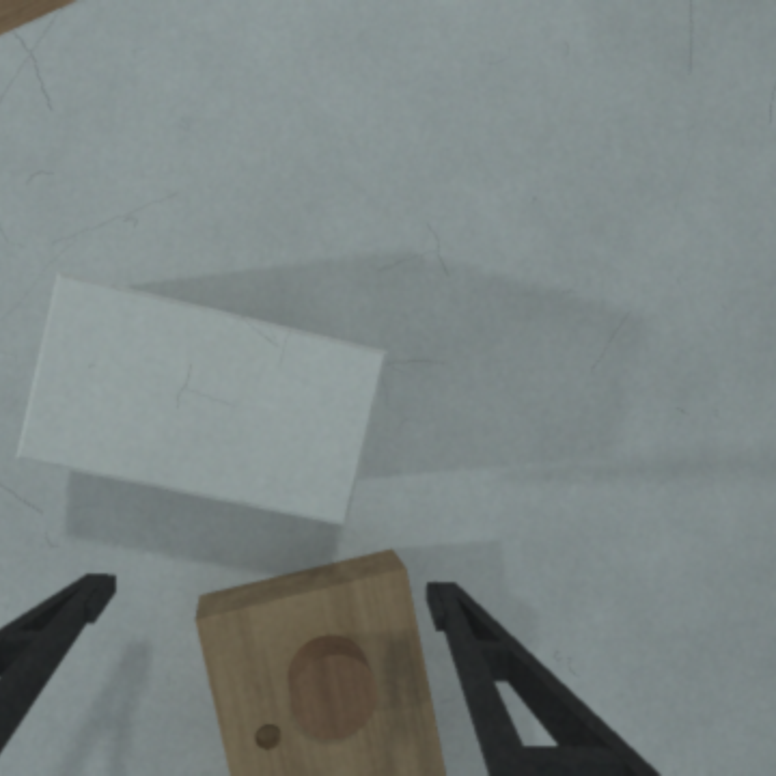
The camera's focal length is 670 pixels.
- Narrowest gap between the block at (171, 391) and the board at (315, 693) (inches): 1
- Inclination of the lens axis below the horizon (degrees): 77
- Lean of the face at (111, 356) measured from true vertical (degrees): 90
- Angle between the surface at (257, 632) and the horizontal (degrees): 0
